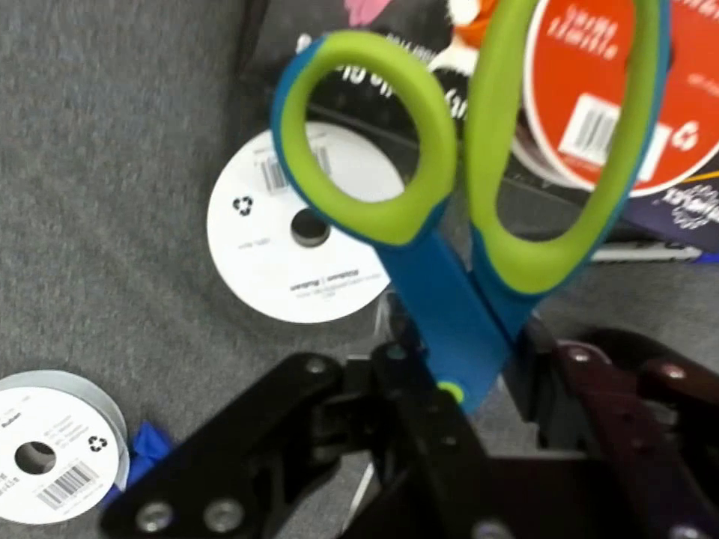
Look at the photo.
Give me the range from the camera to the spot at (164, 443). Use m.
0.305m

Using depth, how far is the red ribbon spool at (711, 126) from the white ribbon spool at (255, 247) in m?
0.202m

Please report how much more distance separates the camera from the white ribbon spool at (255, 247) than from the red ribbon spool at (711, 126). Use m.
0.054m

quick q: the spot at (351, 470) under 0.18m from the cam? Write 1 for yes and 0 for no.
0

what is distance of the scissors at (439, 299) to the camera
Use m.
0.139m

